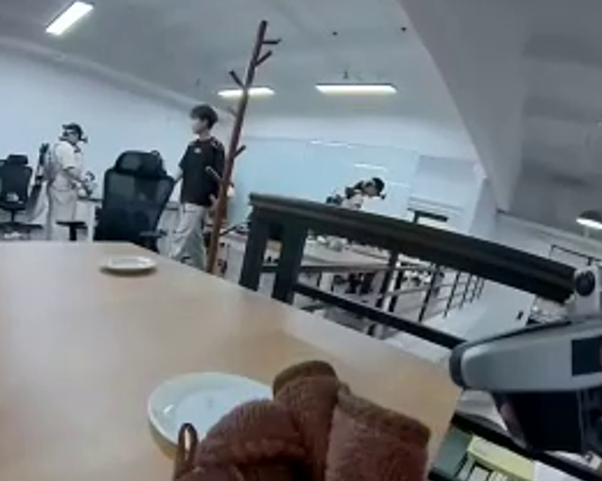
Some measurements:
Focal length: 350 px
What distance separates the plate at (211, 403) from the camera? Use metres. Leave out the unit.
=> 0.4
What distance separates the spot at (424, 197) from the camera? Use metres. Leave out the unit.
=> 5.1
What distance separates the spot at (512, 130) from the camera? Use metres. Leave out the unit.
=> 4.0
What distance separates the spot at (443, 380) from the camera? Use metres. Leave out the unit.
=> 0.6
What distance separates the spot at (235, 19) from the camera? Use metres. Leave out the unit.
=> 4.4
